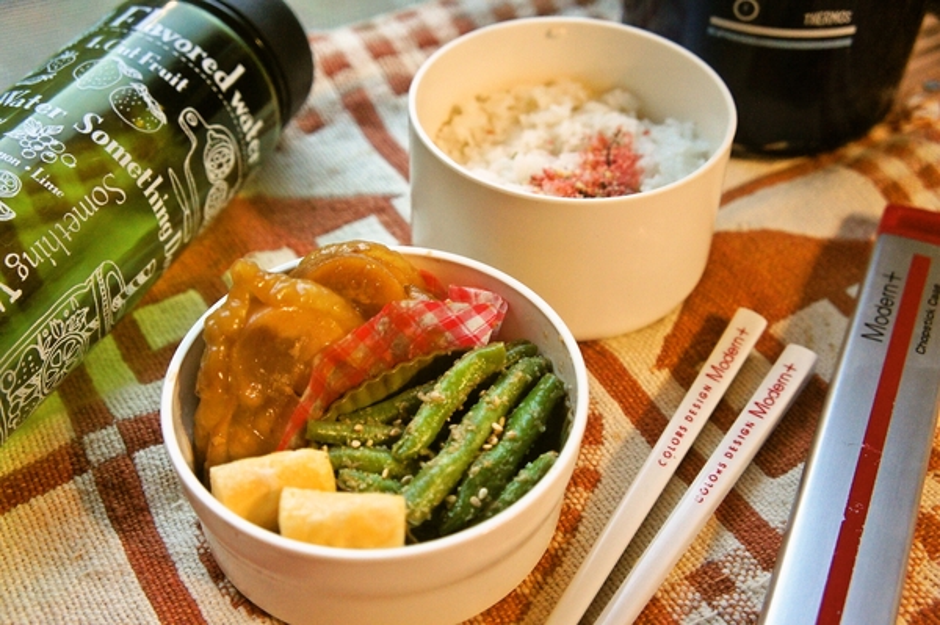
Q: Let me check the distance from the yellow tamagoyaki cube at pixel (343, 517) to the green bean at pixel (469, 439). Give it in mm. Reply in plain English.
A: Around 45 millimetres.
Q: The yellow tamagoyaki cube at pixel (343, 517) is less than 500 millimetres from camera, true?
A: yes
Q: how far away is the white rice container from the camera in this shot
Give it in mm. Reply in plain English.
A: Roughly 439 millimetres from the viewpoint.
Q: Find the depth of the point at (65, 129). Give it in mm. Reply in plain English.
A: It's roughly 436 millimetres from the lens.
